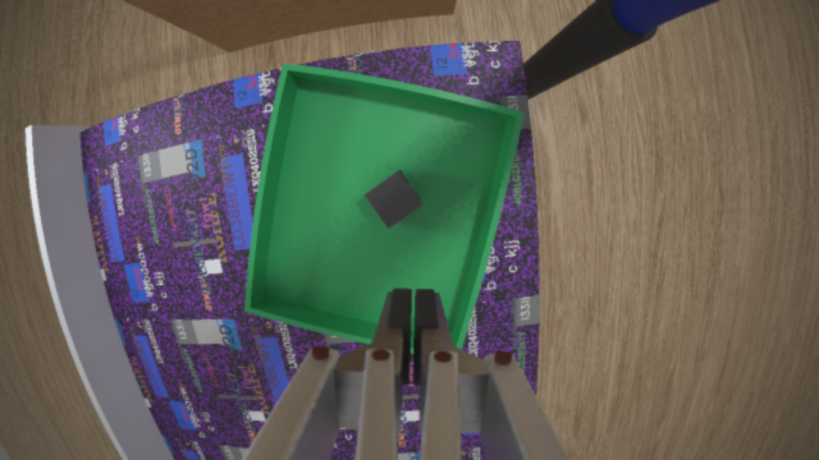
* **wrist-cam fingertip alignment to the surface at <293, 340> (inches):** left 6.9 and down 8.3
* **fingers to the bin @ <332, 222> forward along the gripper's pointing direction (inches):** 13.0
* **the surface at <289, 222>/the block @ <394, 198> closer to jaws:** block @ <394, 198>
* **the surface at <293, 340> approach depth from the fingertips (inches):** 12.7
